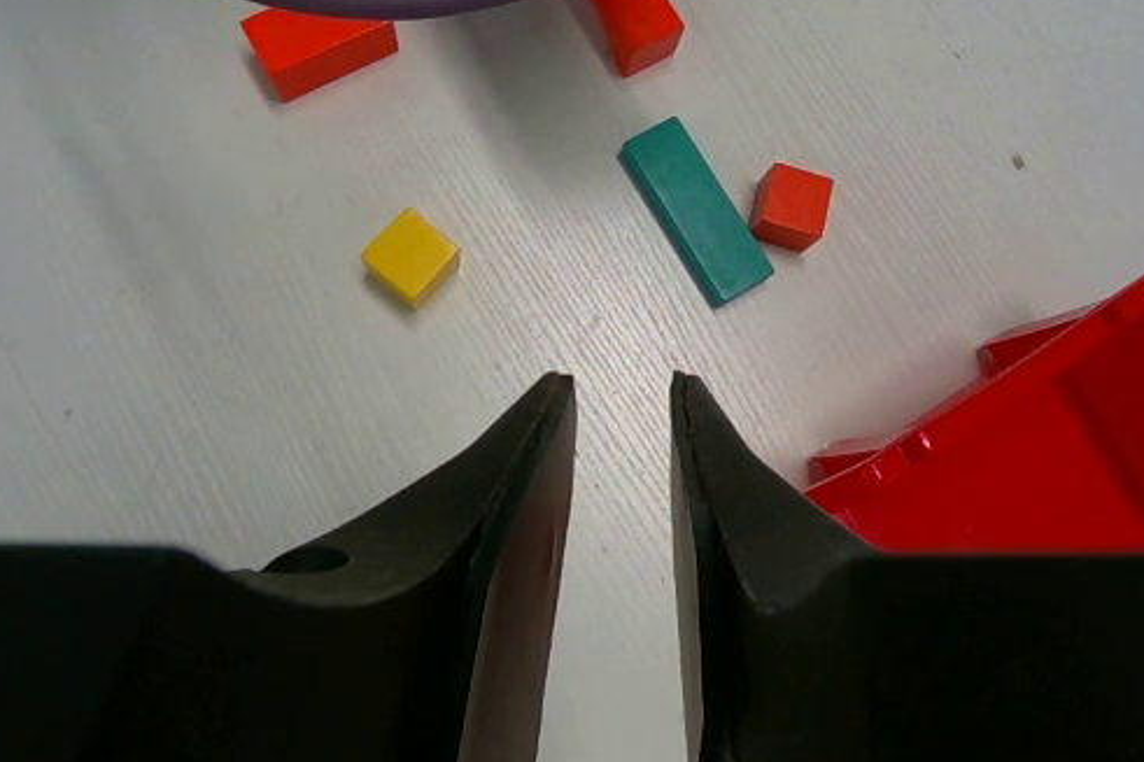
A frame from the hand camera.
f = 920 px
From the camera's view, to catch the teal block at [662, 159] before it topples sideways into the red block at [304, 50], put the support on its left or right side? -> left
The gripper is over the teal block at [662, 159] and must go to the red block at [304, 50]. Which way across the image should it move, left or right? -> left
